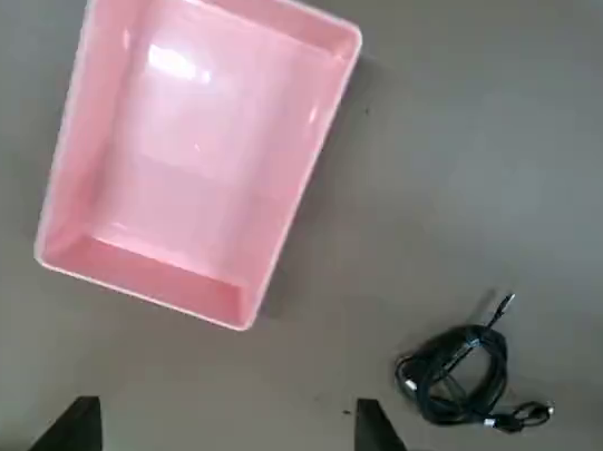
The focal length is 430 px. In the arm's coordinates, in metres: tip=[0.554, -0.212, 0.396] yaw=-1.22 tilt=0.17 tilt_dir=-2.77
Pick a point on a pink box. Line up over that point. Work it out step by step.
Pink box: at (205, 94)
Going straight down, the gripper lands at: (251, 213)
Offset right in the picture ≈ -0.051 m
Offset up in the picture ≈ 0.139 m
Picture right, in the arm's axes = (cos(yaw), sin(yaw)) = (cos(-1.22), sin(-1.22)) = (0.344, -0.939)
Picture up, in the arm's axes = (-sin(yaw), cos(yaw)) = (0.939, 0.344)
Move = offset right × picture right + offset up × picture up = -0.051 × (0.344, -0.939) + 0.139 × (0.939, 0.344) = (0.113, 0.096) m
New position = tip + move = (0.554, -0.212) + (0.113, 0.096) = (0.667, -0.116) m
Distance to move = √(0.113² + 0.096²) = 0.148 m
Lined up to begin with (within 0.02 m)? 0.148 ≥ 0.02, so no
